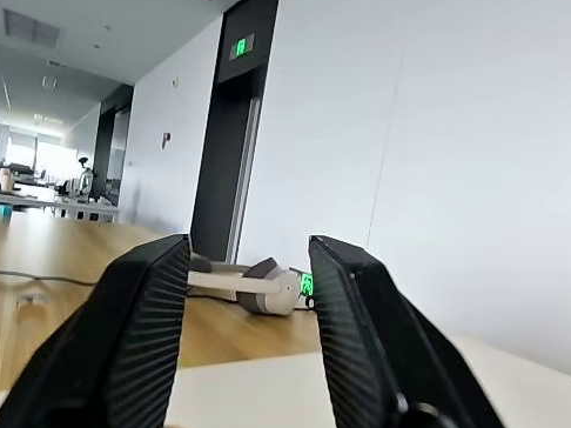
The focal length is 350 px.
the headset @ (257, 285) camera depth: 697 millimetres
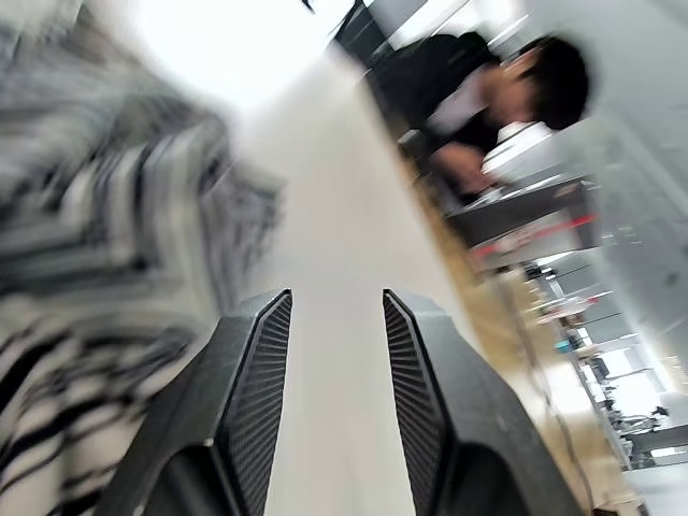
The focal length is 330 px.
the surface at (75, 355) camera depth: 94 millimetres
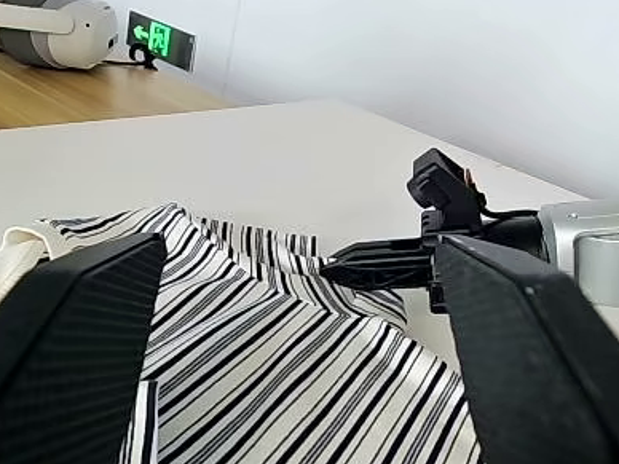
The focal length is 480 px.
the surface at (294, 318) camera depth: 292 millimetres
